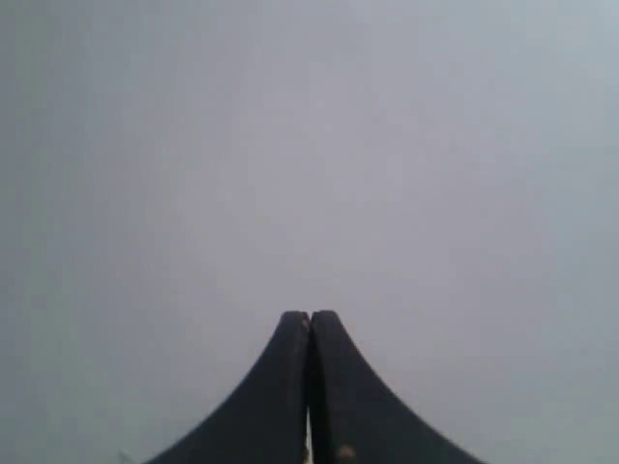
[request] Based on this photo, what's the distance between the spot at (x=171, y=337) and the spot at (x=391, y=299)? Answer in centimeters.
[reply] 29.5 centimeters
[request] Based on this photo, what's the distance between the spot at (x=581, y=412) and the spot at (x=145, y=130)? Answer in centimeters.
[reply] 63.9 centimeters
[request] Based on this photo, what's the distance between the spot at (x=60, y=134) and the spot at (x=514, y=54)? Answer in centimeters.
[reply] 57.2 centimeters
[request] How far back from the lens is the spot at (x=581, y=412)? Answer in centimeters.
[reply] 57.5 centimeters
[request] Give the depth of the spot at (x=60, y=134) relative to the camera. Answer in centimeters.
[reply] 63.3 centimeters
